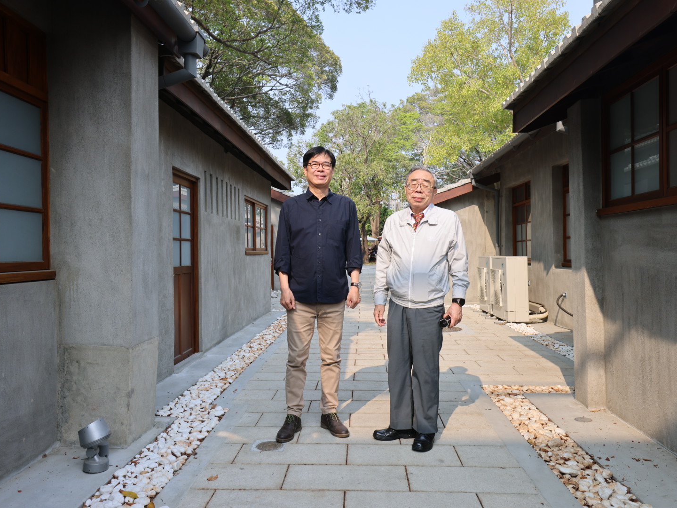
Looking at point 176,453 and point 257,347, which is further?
point 257,347

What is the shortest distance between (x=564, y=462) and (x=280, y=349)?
14.2 ft

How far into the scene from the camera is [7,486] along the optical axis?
2.76m

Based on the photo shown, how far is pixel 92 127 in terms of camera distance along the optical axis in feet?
11.0

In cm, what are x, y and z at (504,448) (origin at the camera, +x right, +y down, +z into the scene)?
(109, 128, 333)

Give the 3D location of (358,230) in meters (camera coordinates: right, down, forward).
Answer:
(0.15, -0.18, 3.77)

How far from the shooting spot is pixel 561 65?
3.83 meters

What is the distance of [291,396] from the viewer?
11.7ft

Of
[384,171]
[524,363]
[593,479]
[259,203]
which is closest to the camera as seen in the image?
[593,479]

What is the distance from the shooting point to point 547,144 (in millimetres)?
8244

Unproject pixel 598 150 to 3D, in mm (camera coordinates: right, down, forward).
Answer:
(2131, -847, 4152)

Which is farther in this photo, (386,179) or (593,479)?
(386,179)

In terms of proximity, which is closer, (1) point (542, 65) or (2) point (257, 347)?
(1) point (542, 65)

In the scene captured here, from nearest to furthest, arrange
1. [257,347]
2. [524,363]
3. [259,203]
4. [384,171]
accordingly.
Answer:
[524,363], [257,347], [259,203], [384,171]

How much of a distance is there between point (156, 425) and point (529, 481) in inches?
101

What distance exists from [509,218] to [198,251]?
708 cm

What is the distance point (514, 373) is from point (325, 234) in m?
3.02

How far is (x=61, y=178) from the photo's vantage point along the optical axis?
3359mm

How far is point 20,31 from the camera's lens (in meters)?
3.12

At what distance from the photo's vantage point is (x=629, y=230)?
12.1ft

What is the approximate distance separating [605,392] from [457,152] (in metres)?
17.5

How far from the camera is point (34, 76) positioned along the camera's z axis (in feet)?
10.5

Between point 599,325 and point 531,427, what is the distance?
105cm
